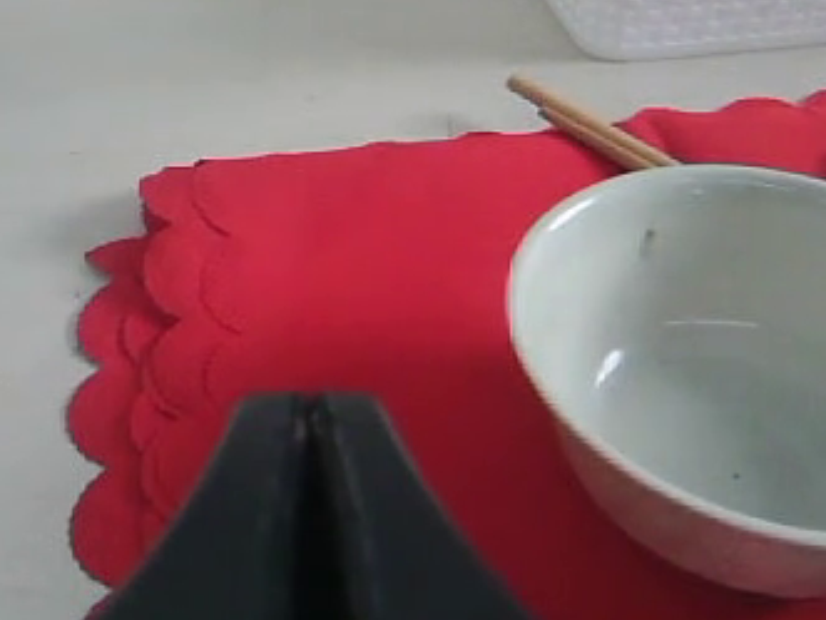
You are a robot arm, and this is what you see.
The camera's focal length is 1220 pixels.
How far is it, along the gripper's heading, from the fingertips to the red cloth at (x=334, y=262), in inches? ~10.0 inches
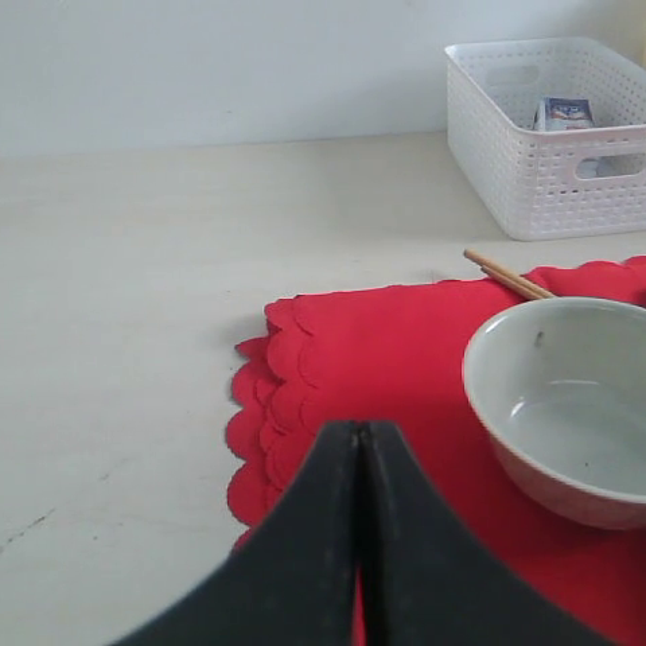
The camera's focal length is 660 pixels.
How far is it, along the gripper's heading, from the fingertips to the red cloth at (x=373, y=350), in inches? ~10.0 inches
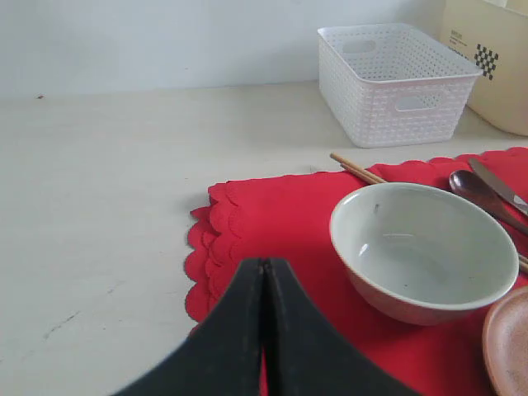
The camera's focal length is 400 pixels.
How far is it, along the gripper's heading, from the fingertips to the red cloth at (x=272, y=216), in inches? ~9.9 inches
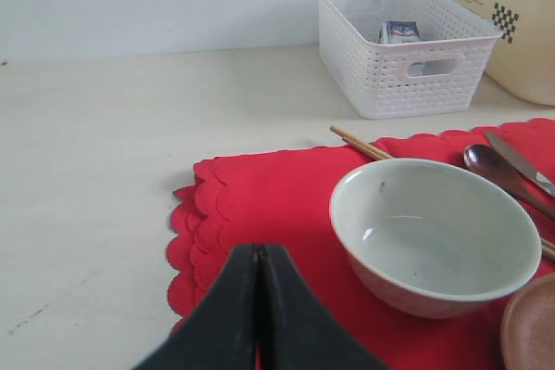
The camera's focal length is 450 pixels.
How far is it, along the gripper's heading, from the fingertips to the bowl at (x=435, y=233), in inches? ~8.1 inches
